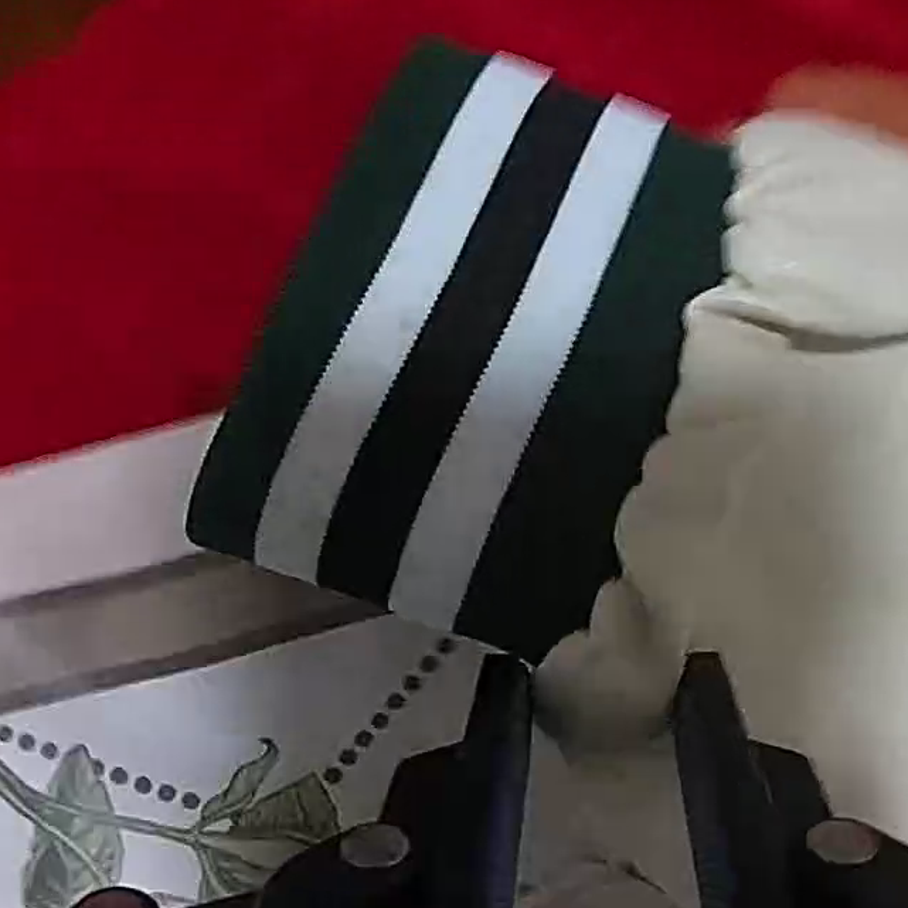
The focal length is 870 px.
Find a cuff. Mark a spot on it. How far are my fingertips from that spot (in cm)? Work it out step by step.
Where the fingertips would meet: at (581, 674), depth ≈ 13.1 cm
Cuff: at (451, 339), depth ≈ 12.4 cm
Ahead = object depth - fingertip depth = 12.4 - 13.1 = -0.7 cm
Right of the fingertips ≈ -1.9 cm
Down from the fingertips ≈ -5.0 cm
Distance = √(ahead² + right² + down²) = √((-0.7)² + (-1.9)² + (-5.0)²) = 5.4 cm
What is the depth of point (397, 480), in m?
0.118
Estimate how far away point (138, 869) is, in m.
0.105
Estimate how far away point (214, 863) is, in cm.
10.7
